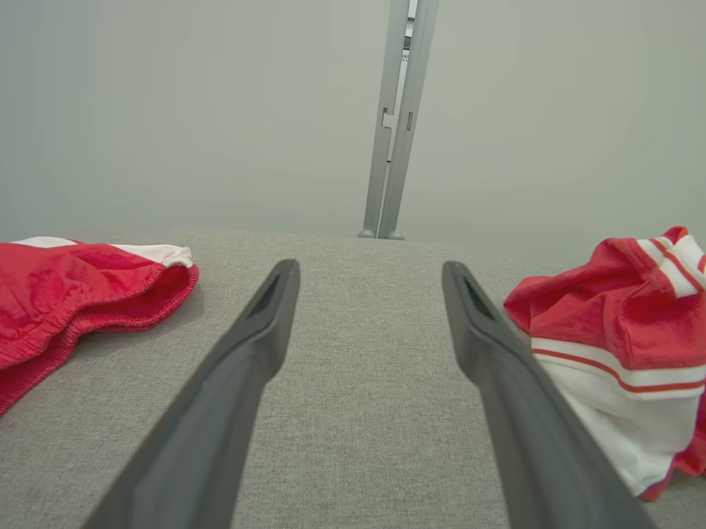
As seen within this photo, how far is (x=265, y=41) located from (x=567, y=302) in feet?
2.063

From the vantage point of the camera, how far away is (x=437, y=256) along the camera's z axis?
1.492ft

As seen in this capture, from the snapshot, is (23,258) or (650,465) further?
(23,258)

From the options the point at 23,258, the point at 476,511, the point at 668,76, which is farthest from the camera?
the point at 668,76

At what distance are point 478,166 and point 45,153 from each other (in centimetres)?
86.4

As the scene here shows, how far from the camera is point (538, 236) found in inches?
33.17

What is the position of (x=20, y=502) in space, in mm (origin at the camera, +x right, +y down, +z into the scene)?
(-168, 121, 176)

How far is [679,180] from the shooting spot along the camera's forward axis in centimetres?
78.8

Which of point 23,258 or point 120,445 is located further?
point 23,258

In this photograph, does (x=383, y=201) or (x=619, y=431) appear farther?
(x=383, y=201)

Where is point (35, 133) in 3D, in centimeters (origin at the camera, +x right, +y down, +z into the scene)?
(-59.8, -24.8, 65.4)

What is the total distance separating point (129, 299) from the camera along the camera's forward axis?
0.266m

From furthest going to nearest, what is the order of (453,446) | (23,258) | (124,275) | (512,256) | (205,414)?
(512,256), (124,275), (23,258), (453,446), (205,414)

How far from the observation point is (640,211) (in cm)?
82.2

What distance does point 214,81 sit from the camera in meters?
0.638

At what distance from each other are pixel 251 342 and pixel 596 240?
990 millimetres

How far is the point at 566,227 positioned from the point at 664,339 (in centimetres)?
73.9

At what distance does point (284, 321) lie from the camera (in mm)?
87

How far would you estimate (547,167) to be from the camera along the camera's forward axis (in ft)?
2.488

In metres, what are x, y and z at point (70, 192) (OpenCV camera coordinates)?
(-0.573, -0.147, 0.716)

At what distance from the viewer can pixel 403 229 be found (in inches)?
32.16

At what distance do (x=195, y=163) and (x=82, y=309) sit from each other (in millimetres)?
533

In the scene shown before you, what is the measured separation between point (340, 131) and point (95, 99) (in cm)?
45.2
